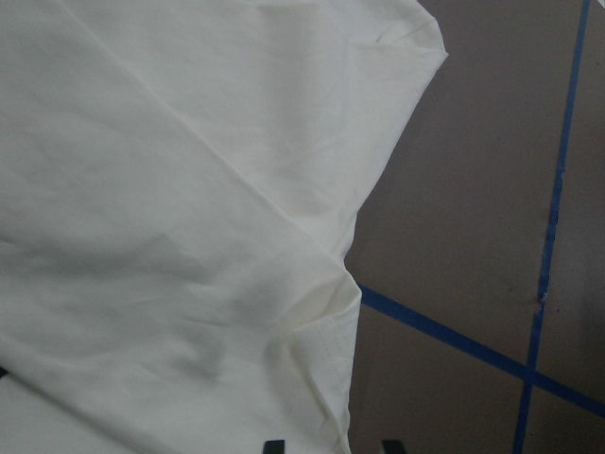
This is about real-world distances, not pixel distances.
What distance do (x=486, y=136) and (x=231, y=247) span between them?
9.79 inches

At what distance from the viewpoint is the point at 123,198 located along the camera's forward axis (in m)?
0.202

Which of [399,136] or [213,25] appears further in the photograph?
[399,136]

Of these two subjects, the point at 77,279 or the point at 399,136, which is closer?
the point at 77,279

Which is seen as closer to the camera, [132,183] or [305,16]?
[132,183]

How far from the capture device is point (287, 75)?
0.263m

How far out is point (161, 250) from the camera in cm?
20.4

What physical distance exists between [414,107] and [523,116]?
0.453 ft

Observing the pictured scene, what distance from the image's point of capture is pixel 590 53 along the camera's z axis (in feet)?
1.565

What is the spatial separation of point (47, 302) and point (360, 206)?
178 mm

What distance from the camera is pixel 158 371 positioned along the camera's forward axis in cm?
20.2

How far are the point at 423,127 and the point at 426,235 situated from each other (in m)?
0.082

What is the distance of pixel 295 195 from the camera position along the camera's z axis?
24.9 centimetres

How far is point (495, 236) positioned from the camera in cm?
34.4

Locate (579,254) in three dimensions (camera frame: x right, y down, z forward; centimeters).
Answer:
(25.1, 2.3, 39.8)

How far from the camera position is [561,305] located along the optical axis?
1.217 feet

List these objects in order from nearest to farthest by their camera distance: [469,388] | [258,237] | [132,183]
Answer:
[132,183] < [258,237] < [469,388]

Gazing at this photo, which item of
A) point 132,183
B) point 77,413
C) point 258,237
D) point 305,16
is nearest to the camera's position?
point 77,413

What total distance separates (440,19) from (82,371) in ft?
1.160

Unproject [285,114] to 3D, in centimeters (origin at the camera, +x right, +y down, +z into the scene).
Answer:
(-1.0, -6.7, 25.6)

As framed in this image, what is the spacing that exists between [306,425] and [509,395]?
17.3 cm

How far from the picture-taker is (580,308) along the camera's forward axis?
38.4 centimetres

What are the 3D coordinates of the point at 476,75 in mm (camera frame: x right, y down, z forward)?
(146, -130, 369)
